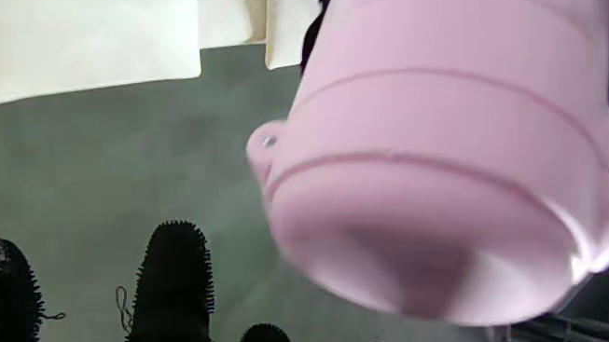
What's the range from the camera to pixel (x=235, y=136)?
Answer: 799mm
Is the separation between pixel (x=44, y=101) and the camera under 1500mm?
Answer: Yes
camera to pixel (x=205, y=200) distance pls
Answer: 767mm
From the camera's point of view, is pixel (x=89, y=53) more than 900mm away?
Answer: No
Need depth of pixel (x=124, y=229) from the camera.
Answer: 672mm
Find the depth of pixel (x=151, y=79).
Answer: 683mm
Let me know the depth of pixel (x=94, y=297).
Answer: 641mm
